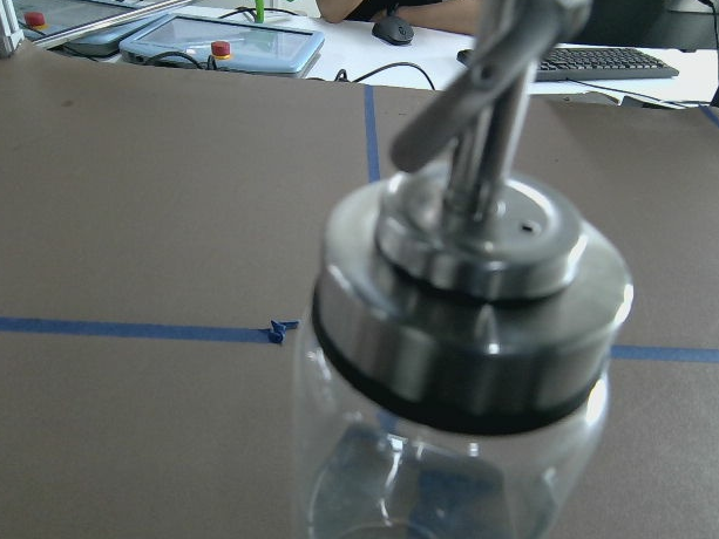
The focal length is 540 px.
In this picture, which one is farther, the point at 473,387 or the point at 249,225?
the point at 249,225

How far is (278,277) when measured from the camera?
33.7 cm

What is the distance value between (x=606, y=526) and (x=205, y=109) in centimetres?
46.7

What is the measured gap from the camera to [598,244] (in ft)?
0.30

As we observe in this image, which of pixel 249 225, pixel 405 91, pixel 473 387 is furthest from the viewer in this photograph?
pixel 405 91

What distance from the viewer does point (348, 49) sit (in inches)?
40.85

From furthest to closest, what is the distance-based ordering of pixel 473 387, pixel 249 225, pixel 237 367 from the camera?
pixel 249 225 > pixel 237 367 > pixel 473 387

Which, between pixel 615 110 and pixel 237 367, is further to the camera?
pixel 615 110

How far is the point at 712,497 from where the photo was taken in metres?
0.24

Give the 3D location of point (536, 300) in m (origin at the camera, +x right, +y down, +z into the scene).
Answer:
(0.027, 0.005, 0.081)

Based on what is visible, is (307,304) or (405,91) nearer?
(307,304)

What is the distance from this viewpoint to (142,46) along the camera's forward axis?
2.787 feet

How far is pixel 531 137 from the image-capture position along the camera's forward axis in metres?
0.54

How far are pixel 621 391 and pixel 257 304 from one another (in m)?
0.21

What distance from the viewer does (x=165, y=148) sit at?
0.45 m

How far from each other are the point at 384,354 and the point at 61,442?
213 millimetres

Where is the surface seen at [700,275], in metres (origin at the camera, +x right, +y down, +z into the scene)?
(0.242, 0.005, 0.382)

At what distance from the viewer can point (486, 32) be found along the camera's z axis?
0.07 meters

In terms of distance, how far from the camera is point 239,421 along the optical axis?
253 millimetres

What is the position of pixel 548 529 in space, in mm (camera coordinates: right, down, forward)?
(78, 108, 225)

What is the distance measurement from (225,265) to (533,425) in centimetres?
28.1

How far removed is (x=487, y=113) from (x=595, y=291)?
0.107ft

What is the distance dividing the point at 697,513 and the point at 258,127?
0.43 metres
